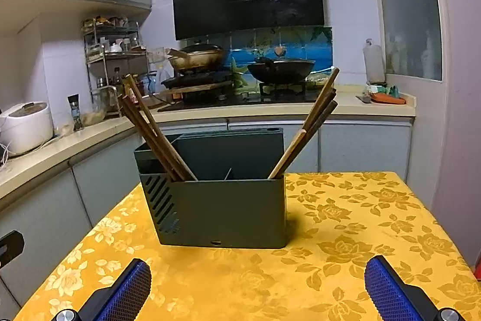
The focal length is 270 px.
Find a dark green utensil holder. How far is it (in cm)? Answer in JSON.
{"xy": [232, 206], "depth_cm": 36.1}
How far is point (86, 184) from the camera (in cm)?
83.5
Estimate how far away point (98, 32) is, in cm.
105.6
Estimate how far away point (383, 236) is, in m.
0.381
